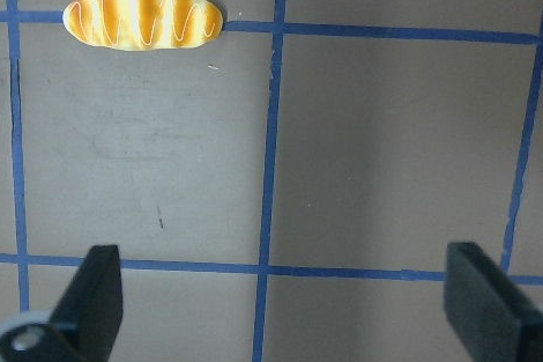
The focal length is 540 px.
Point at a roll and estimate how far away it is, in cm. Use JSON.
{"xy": [141, 14], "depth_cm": 46.1}
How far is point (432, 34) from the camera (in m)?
0.485
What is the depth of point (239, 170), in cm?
51.6
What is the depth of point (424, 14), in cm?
48.1
